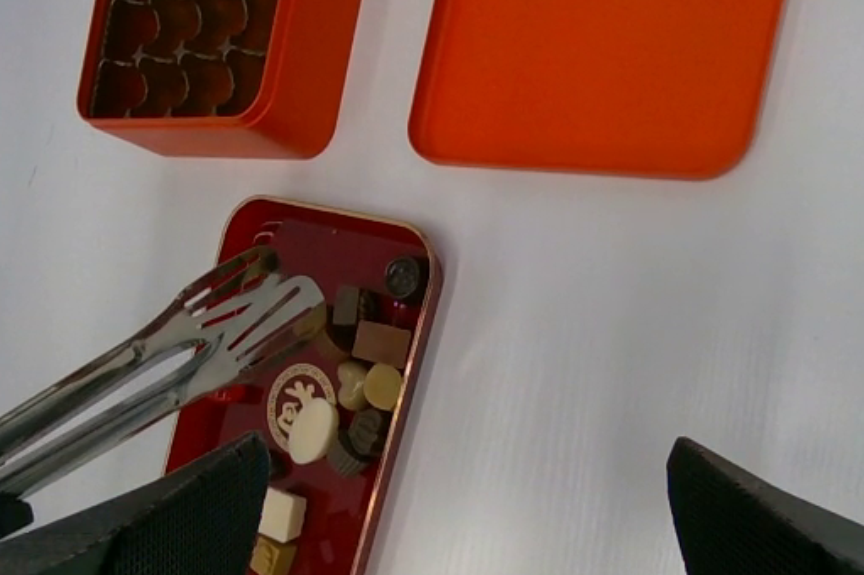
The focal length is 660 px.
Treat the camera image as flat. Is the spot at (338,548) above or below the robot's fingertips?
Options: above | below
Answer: below
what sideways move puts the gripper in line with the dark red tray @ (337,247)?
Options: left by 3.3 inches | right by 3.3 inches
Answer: left by 3.3 inches
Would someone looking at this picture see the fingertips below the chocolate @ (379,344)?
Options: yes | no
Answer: yes
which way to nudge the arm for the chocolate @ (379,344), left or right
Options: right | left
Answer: left
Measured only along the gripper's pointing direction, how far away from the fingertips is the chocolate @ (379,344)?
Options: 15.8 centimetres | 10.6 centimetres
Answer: 15.8 centimetres
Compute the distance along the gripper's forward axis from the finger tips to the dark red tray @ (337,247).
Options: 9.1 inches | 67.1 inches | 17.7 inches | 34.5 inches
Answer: 9.1 inches
